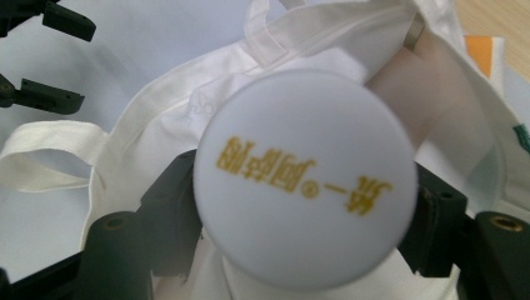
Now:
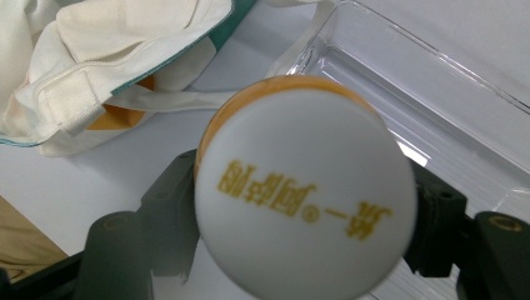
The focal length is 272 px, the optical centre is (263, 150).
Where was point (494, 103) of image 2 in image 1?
out of view
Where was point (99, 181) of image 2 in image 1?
out of view
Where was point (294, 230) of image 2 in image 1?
moved
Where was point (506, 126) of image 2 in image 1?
out of view
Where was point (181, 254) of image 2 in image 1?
on the gripper
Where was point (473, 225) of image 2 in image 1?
on the gripper
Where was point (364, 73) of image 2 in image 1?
out of view
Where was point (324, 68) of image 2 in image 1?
out of view
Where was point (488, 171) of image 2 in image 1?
out of view
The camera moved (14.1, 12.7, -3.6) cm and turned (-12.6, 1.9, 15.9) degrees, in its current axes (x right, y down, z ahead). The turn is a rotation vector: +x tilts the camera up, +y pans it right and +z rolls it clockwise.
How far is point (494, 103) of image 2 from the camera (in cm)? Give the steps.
In image 1: out of view, so can't triangulate
Depth: about 24.6 cm
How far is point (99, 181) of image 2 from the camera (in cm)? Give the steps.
In image 1: out of view, so can't triangulate
Depth: about 29.3 cm
